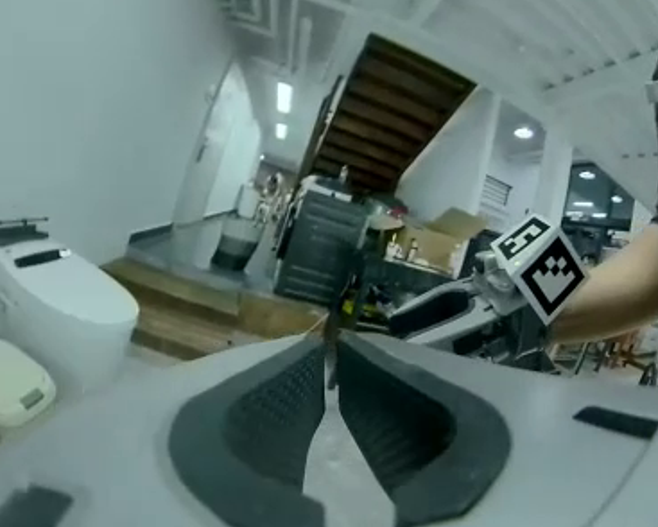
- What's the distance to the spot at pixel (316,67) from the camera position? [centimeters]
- Close to 267.0 cm.
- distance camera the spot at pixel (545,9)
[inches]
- 42.3 in from the camera.
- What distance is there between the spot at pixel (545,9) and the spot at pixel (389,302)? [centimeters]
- About 251.7 cm, straight-line.
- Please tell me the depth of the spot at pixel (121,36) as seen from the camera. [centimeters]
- Roughly 81.0 cm from the viewpoint.
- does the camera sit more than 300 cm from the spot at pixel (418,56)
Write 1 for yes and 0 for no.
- 0
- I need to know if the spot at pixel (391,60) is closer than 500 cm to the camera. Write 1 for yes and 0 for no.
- 1
